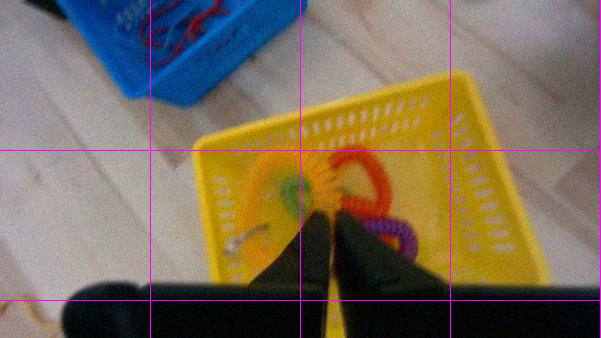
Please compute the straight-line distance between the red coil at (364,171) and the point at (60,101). 25.9 cm
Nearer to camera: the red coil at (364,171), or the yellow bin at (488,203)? The yellow bin
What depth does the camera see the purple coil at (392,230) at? 16.1 cm
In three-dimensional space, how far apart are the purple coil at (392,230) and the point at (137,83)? 18.2 cm
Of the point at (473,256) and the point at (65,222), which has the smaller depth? The point at (473,256)
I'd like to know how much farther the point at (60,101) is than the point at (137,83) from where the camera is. 6.0 cm
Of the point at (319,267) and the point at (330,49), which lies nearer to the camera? The point at (319,267)
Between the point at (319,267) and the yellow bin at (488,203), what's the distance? 13.3 cm
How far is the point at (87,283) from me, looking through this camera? 22.2 cm
